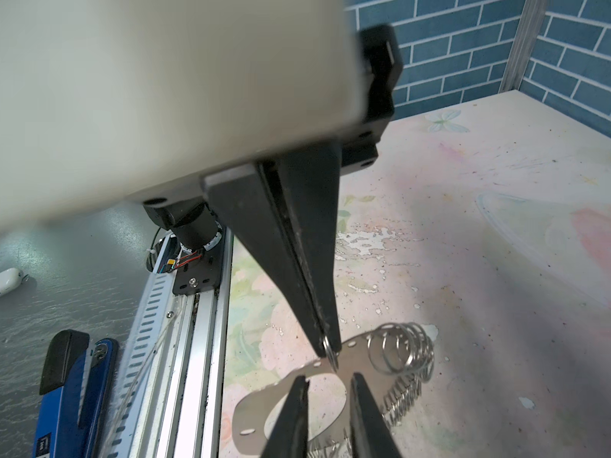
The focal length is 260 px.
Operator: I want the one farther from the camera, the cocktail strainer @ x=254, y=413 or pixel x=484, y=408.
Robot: the cocktail strainer @ x=254, y=413
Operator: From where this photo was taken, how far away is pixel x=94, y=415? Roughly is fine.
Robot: about 0.30 meters
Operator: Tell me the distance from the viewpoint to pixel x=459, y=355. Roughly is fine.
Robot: about 0.27 meters
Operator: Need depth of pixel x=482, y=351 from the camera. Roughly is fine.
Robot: about 0.26 meters
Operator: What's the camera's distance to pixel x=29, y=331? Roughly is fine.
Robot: about 0.42 meters
